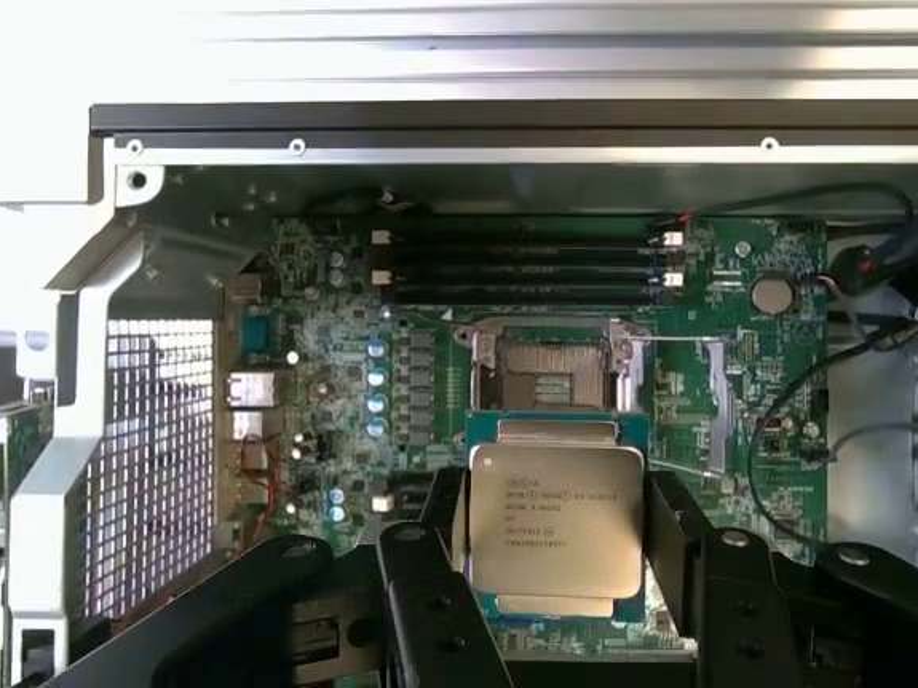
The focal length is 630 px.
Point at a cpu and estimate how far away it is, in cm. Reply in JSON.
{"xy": [556, 517], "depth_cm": 14.0}
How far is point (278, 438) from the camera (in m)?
0.33
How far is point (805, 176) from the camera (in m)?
0.24
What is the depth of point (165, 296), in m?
0.24
